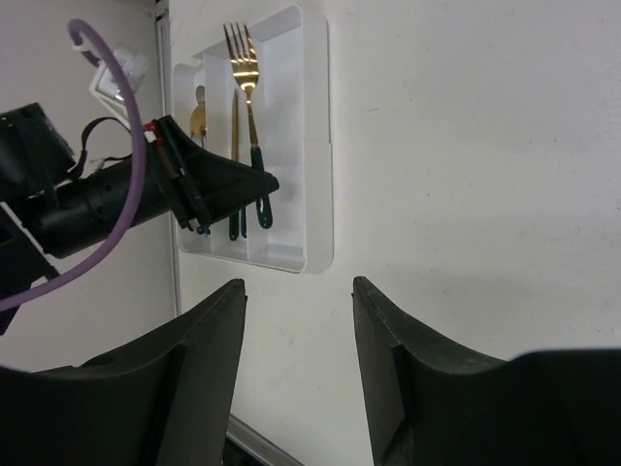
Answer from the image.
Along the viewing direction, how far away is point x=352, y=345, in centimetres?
40.4 centimetres
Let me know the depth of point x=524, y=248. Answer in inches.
11.0 inches
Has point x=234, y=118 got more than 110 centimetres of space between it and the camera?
No
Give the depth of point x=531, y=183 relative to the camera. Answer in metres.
0.273 metres
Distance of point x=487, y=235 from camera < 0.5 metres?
Yes
